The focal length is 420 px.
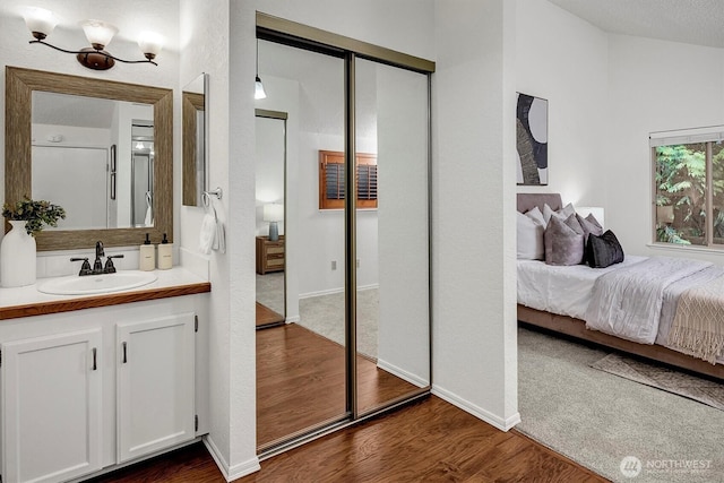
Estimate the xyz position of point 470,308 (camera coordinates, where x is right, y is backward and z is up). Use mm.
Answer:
(624, -2416, -386)

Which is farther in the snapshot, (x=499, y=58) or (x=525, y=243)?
(x=525, y=243)

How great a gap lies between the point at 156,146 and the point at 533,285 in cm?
316

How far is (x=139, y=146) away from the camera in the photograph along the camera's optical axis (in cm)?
236

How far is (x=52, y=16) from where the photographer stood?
2.00 meters

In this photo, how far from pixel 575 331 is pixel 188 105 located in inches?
133

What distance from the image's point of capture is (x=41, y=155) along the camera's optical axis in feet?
6.84

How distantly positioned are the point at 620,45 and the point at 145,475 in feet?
22.3

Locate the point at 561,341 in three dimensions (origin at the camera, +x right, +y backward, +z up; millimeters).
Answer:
(1762, -3691, -879)

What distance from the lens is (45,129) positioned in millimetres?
2096

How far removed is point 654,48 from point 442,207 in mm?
4673

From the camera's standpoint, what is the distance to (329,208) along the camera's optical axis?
2303 millimetres

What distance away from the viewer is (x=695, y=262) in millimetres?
3879

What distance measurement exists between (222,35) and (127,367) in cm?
151

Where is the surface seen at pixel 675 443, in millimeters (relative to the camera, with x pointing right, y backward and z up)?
(1591, -2119, -1026)

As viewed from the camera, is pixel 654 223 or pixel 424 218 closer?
pixel 424 218

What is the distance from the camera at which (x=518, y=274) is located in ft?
12.6

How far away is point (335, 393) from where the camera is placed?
238 centimetres

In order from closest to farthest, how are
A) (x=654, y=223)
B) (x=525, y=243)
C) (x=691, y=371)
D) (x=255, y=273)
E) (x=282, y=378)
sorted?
(x=255, y=273) → (x=282, y=378) → (x=691, y=371) → (x=525, y=243) → (x=654, y=223)

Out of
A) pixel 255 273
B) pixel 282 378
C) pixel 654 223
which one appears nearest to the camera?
pixel 255 273

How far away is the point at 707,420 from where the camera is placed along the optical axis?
2.35 m

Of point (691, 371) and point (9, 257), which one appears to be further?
point (691, 371)

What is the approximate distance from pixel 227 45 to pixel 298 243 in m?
0.99
